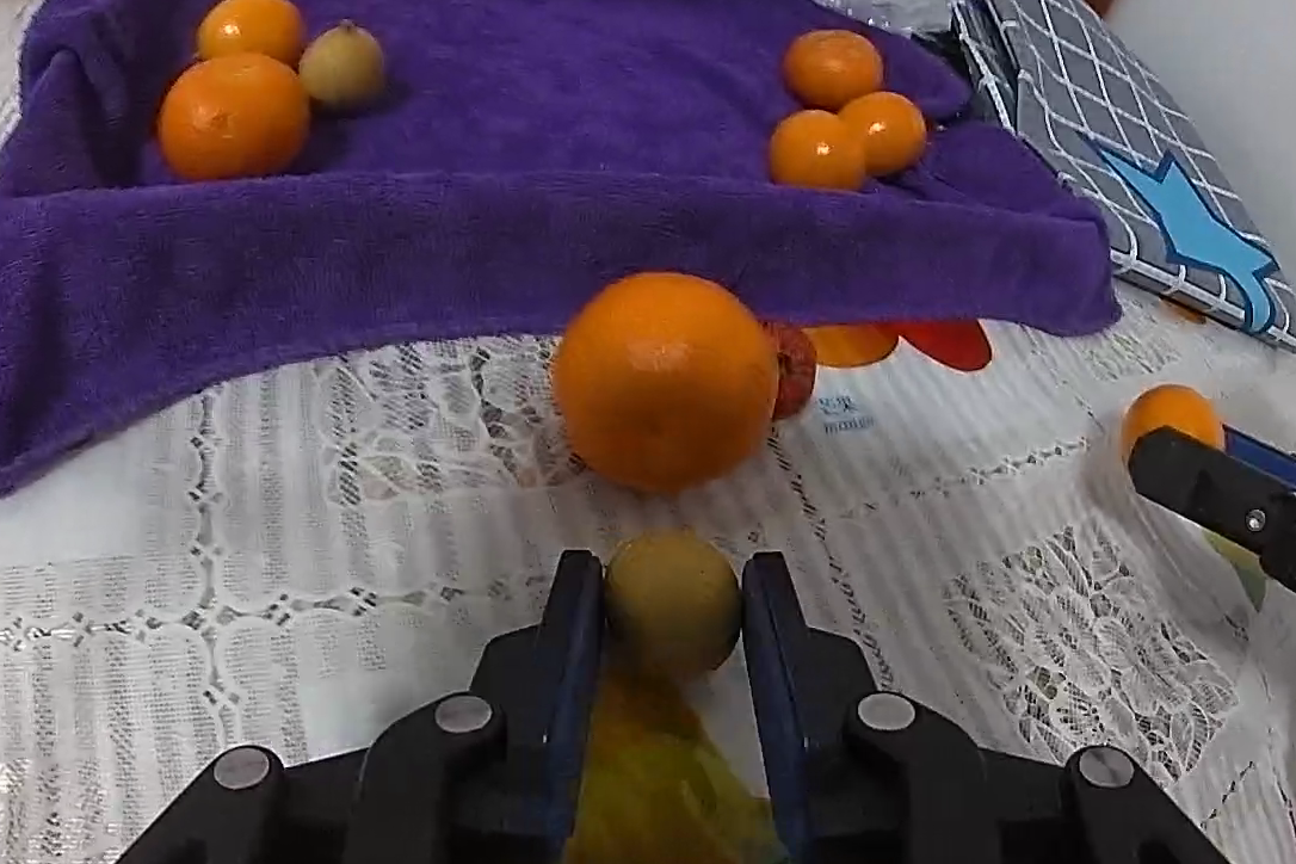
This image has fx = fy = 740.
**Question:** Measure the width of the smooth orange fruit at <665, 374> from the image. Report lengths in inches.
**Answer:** Something like 1.6 inches.

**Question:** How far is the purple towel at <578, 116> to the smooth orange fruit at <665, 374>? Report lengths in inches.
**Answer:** I get 5.5 inches.

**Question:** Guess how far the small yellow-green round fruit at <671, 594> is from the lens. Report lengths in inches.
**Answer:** 4.4 inches from the camera.

